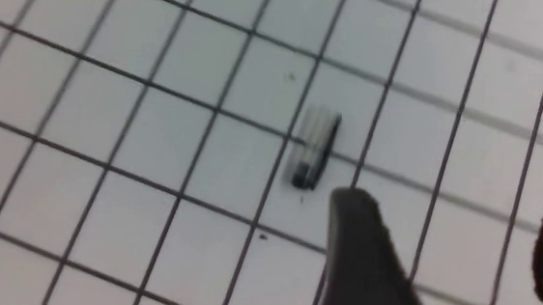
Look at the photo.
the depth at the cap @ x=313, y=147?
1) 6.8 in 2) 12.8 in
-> 2
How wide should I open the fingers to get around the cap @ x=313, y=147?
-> 0.8 in
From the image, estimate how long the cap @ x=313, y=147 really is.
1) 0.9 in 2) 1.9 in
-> 2
